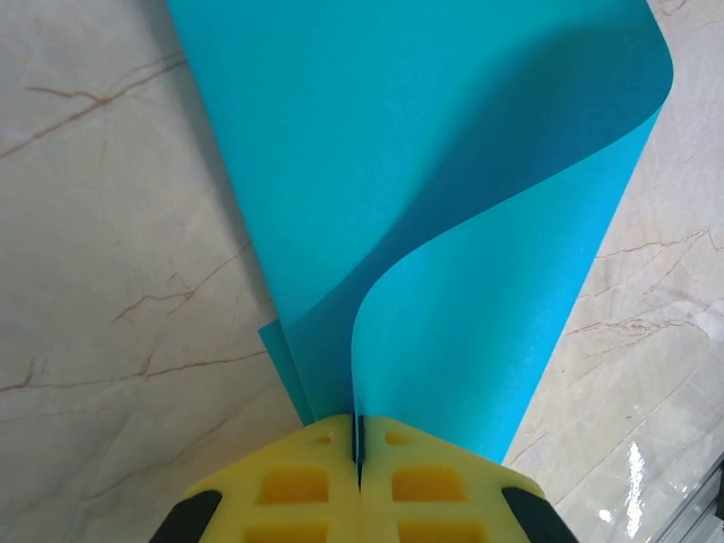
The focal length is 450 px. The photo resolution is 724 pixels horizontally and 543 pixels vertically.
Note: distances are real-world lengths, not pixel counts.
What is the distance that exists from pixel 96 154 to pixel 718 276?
223mm

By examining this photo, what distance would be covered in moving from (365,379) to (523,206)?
2.22 inches

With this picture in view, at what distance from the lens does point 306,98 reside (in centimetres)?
7.3

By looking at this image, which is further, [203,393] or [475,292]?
[475,292]

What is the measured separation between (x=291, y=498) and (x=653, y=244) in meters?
0.139

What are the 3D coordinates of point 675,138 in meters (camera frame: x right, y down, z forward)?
(0.098, -0.041, 0.135)

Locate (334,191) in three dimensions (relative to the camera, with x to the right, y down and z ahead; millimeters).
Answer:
(-4, -15, 79)

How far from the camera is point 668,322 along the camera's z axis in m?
0.168

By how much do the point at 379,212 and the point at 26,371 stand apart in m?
0.061

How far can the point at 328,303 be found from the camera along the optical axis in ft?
0.275

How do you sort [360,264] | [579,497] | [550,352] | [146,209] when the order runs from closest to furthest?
1. [146,209]
2. [360,264]
3. [550,352]
4. [579,497]

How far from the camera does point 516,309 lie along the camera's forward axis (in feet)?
0.371

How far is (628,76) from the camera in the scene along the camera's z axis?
0.385 feet

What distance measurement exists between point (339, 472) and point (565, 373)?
97 mm

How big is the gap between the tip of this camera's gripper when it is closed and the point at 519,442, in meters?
0.066

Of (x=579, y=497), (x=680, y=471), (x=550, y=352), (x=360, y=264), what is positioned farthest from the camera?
(x=680, y=471)

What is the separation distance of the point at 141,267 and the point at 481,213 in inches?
2.80

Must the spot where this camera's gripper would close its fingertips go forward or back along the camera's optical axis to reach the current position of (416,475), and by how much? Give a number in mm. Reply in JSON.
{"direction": "back", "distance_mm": 24}

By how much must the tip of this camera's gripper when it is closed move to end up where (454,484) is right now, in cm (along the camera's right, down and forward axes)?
(1.4, -0.3, -2.5)

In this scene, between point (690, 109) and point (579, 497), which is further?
point (579, 497)

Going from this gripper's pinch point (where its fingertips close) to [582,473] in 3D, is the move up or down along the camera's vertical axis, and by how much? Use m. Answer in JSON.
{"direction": "down", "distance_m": 0.039}

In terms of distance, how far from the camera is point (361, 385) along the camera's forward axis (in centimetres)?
9.1

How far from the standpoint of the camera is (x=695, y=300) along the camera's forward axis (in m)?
0.176

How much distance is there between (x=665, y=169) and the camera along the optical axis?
5.36 inches

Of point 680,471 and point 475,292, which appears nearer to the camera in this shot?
point 475,292

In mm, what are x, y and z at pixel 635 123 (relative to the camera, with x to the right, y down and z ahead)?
(79, -42, 123)

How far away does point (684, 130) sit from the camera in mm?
136
